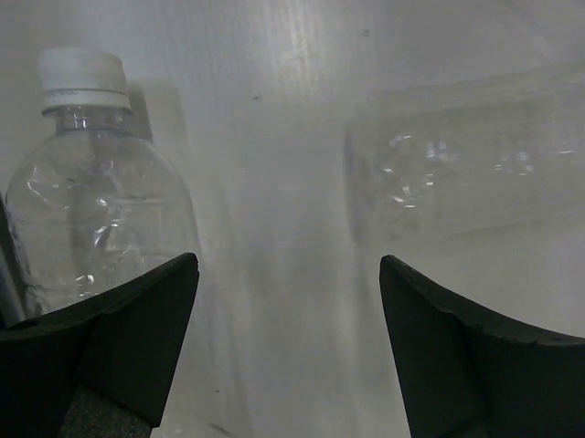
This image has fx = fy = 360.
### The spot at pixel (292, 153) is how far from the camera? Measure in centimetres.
18.0 centimetres

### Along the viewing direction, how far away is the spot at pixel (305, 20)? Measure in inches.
6.7 inches

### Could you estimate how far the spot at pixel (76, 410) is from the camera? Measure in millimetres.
72 millimetres

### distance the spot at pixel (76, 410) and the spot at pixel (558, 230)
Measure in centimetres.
22.4 centimetres

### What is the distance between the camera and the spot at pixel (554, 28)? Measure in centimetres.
17.4 centimetres

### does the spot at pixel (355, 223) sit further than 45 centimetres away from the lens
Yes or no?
No

